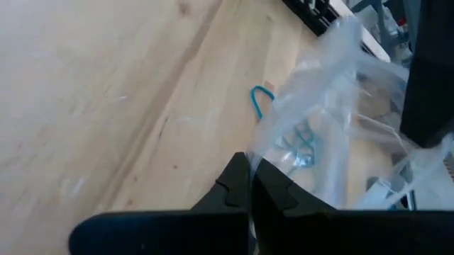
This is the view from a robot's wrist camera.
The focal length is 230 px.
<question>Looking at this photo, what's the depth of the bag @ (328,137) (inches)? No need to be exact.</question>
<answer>Relative to the camera, the bag @ (328,137) sits at a depth of 13 inches.</answer>
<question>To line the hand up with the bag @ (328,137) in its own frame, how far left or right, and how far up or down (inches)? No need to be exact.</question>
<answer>The in-plane displacement from the gripper axis to the bag @ (328,137) amounts to 5 inches right and 3 inches down.</answer>
